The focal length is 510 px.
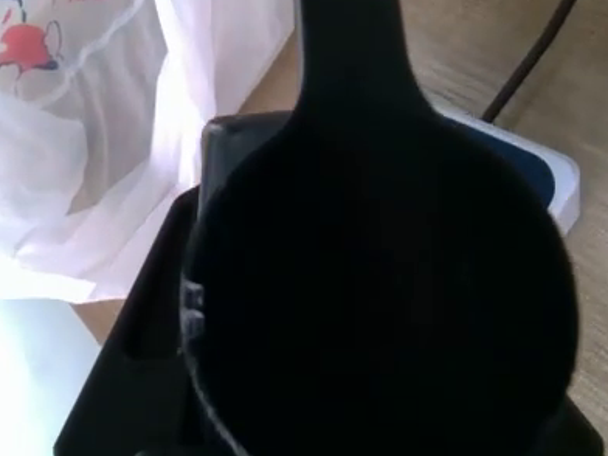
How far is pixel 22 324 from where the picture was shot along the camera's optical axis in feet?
4.453

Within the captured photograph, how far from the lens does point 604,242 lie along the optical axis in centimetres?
20.8

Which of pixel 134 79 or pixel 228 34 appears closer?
pixel 228 34

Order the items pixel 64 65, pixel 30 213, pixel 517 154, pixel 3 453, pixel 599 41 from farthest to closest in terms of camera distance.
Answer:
pixel 3 453 > pixel 64 65 > pixel 30 213 > pixel 599 41 > pixel 517 154

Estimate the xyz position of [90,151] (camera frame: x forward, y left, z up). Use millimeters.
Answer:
(324, 142, 51)

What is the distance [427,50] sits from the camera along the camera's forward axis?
0.251 m

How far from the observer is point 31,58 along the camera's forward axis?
35.7 centimetres

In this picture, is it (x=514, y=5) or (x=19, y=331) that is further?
(x=19, y=331)

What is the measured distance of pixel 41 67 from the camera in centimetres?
35.5

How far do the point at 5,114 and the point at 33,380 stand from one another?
1.229 meters

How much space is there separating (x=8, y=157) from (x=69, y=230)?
7.6 cm

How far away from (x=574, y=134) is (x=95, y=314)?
0.882ft

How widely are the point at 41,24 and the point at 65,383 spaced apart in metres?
1.134

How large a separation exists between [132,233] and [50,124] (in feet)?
0.417

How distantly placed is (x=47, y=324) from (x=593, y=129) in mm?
1403

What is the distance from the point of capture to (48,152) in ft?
1.042

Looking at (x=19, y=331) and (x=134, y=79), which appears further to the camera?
(x=19, y=331)

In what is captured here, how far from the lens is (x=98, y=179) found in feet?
1.027

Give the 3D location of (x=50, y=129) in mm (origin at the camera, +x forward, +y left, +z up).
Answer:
(323, 169, 66)

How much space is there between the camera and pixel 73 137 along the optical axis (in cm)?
32.7

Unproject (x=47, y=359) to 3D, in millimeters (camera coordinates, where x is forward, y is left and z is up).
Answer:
(1293, 688, -353)

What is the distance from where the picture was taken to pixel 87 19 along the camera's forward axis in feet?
1.136

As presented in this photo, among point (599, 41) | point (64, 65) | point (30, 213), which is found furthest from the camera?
point (64, 65)
